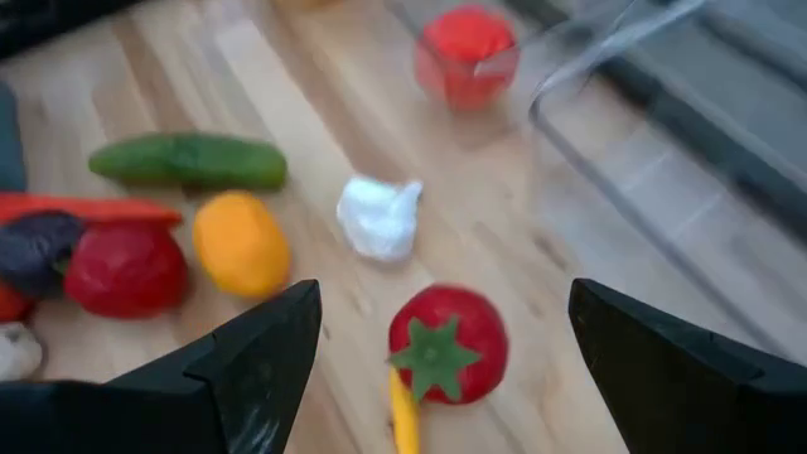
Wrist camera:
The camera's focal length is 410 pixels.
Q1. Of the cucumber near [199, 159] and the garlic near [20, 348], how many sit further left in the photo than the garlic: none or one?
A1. none

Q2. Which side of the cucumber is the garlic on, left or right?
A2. left

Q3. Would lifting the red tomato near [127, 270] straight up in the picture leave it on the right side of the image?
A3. no

